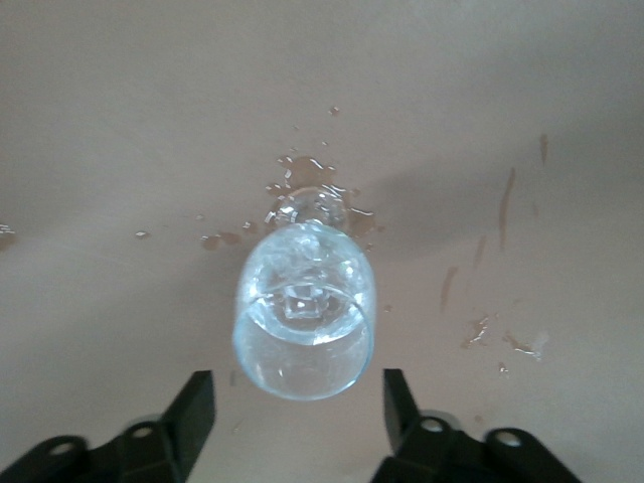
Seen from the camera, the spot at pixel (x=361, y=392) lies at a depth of 422 mm.
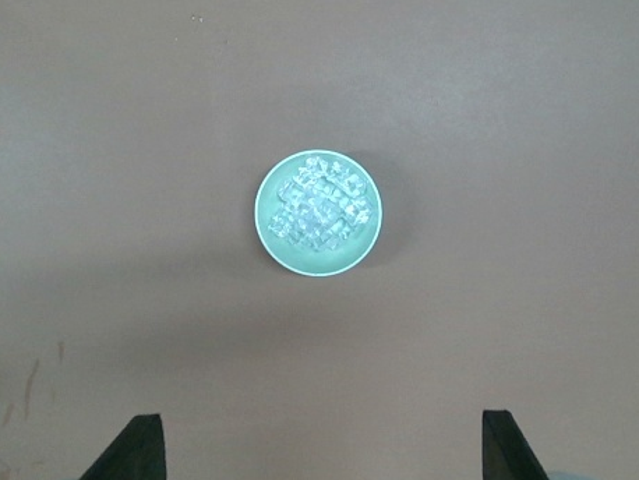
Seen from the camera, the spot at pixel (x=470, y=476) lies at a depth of 659 mm.
